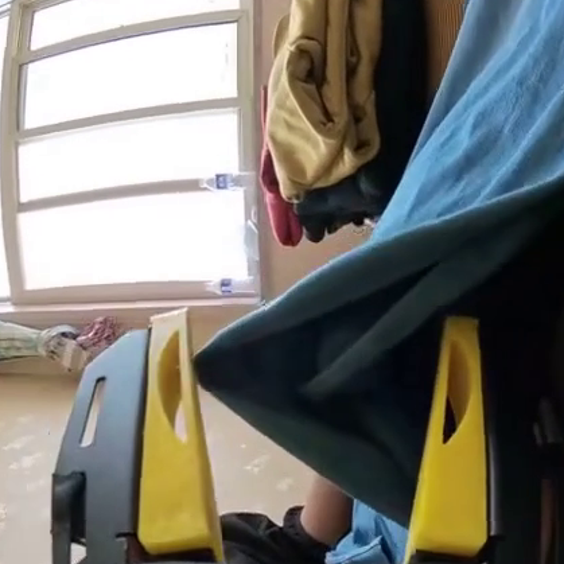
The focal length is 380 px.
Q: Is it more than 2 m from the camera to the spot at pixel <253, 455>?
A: no
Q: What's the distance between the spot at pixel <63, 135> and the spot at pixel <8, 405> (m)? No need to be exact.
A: 1.3 m
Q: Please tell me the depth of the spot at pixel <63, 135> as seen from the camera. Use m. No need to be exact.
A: 1.7 m
